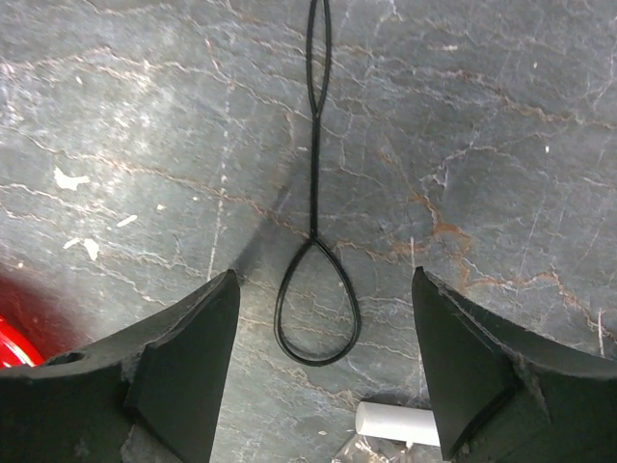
Estimate depth: the worktop seen at (x=550, y=145). A rough figure will do. Spell it out.
One hundred forty-three millimetres.
What's the depth of the point at (x=587, y=240) in this frame? A rough figure will do. Spell it out.
One hundred fifty-six millimetres.
What's the depth to the point at (x=470, y=326)? A rough figure will do. Spell it out.
Ninety-one millimetres.
Depth estimate for the point at (x=373, y=224), please. A rough figure will do. Spell it out.
One hundred fifty-two millimetres.
Hey, which is nearer the camera, the point at (x=230, y=422) or the point at (x=169, y=59)?
The point at (x=169, y=59).
Give me the range from the camera to the point at (x=311, y=117). A rough figure will do. Spell it out.
One hundred thirty-nine millimetres.
What's the distance to the point at (x=169, y=292) from the camera position? A rough figure will do. Spell it out.
One hundred fifty-nine millimetres.
